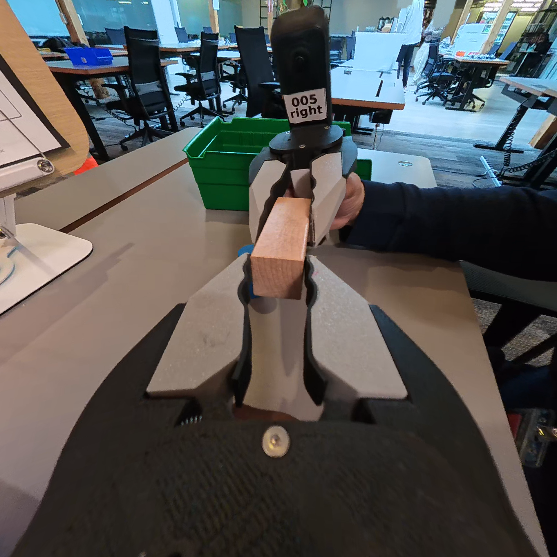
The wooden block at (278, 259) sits 12 cm from the camera.
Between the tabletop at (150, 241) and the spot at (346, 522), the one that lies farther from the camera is the tabletop at (150, 241).
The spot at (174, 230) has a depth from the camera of 38 cm.
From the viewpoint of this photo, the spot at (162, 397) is 6 cm away.
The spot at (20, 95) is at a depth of 23 cm.
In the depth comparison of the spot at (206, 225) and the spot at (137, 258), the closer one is the spot at (137, 258).
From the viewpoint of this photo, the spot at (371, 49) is 259 cm away.
